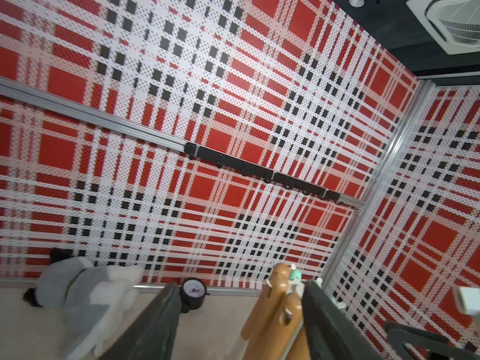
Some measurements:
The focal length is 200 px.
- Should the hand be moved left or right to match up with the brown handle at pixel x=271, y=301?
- It's right for the brown handle at pixel x=271, y=301.
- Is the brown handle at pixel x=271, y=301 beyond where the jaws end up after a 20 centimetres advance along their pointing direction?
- no
